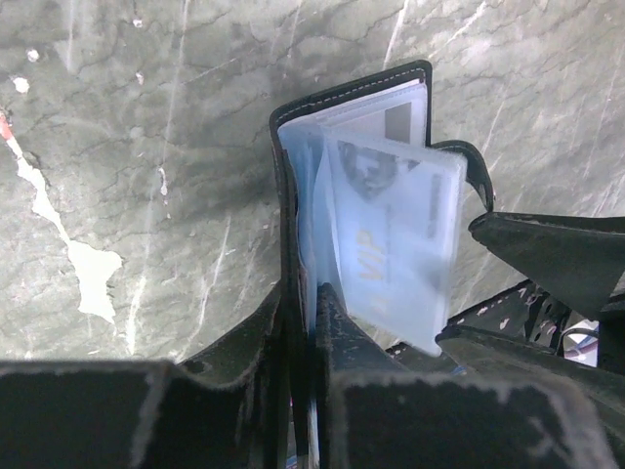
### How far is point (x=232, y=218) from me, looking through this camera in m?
0.170

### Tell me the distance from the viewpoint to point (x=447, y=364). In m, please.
0.322

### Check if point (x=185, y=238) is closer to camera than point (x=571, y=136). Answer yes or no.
yes

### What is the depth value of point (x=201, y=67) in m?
0.136

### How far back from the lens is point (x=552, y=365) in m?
0.118

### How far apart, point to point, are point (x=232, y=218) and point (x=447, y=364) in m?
0.230

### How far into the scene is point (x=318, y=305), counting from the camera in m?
0.116

